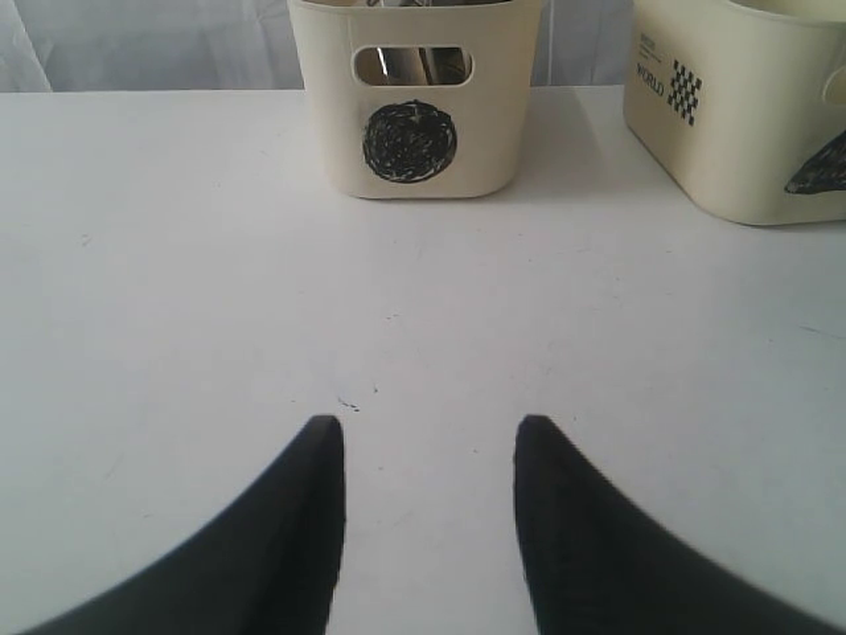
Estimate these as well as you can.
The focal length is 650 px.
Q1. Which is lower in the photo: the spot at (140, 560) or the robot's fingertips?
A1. The spot at (140, 560) is lower in the photo.

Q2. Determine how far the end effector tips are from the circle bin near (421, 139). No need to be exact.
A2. Distance is 14 in.

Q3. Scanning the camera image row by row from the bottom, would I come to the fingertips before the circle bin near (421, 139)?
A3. Yes.

